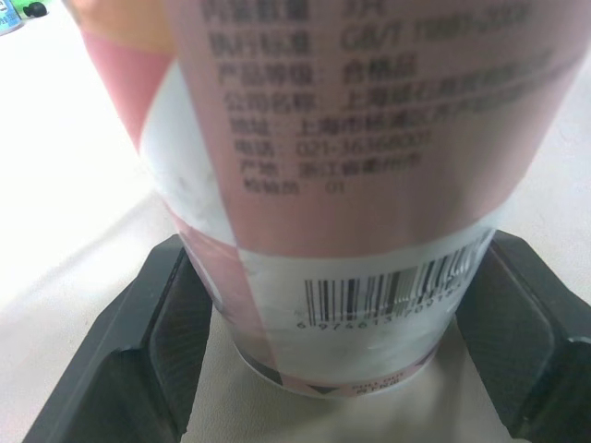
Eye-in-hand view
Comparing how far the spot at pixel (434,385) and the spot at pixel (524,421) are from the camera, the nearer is the spot at pixel (524,421).
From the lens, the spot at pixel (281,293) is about 5.4 cm away.
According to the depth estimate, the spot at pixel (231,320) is 6.8 cm from the camera.
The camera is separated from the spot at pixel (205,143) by 4.4 cm.
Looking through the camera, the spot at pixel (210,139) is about 4.4 cm away.
